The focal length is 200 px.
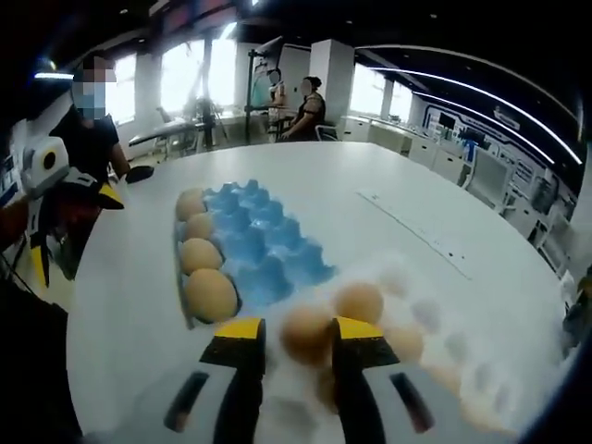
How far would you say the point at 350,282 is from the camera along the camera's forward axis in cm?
17.2

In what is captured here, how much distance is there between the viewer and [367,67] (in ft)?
12.962

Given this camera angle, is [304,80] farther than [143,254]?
Yes

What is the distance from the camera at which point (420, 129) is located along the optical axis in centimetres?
480.3

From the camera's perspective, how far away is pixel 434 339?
123 millimetres

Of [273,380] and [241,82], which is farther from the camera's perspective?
[241,82]

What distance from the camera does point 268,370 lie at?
4.24 inches

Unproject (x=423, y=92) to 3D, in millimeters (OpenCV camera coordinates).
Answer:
(4386, -4828, 4530)

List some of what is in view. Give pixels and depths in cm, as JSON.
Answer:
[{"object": "egg tray", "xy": [264, 254], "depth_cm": 20.0}, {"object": "white tray", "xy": [435, 356], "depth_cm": 10.9}]

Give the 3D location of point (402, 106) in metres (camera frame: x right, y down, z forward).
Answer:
(3.567, -4.187, 5.019)

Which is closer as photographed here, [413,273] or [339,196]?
[413,273]

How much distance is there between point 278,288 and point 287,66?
16.837ft

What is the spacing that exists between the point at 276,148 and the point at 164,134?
424 millimetres

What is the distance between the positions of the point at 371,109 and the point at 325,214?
6047mm

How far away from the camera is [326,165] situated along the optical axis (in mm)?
547

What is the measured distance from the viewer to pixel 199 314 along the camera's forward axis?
0.422 feet

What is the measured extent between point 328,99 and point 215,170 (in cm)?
415.7

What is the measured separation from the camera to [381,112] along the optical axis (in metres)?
4.946
